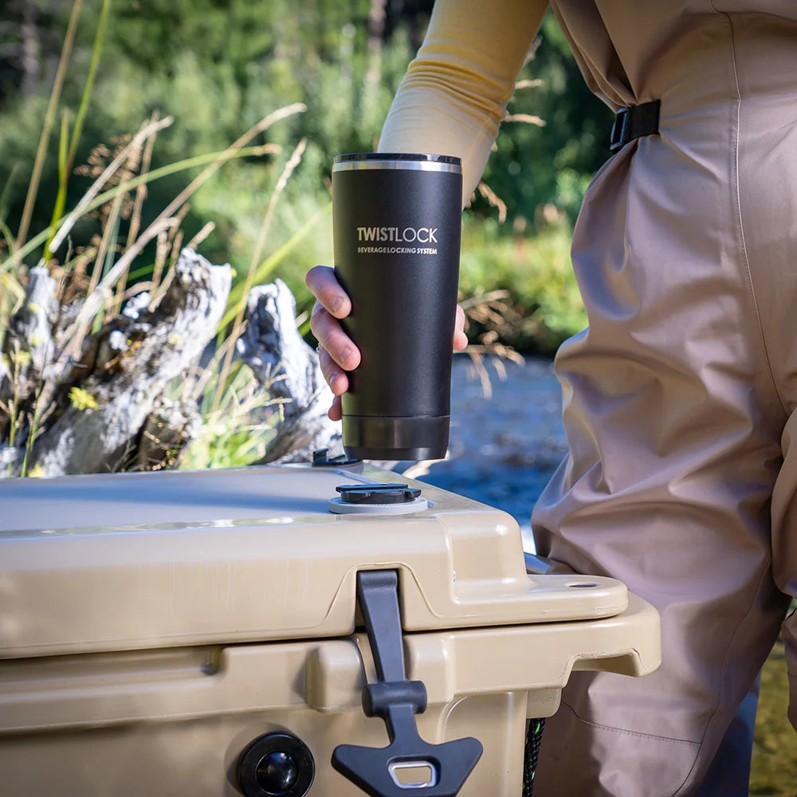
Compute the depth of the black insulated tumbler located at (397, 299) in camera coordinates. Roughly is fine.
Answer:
Approximately 112 cm.
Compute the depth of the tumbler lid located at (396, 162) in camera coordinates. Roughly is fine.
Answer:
Approximately 110 cm.
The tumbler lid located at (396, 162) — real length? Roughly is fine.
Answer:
Approximately 9 cm.
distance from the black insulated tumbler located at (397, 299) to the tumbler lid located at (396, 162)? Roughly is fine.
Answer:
Approximately 9 cm.
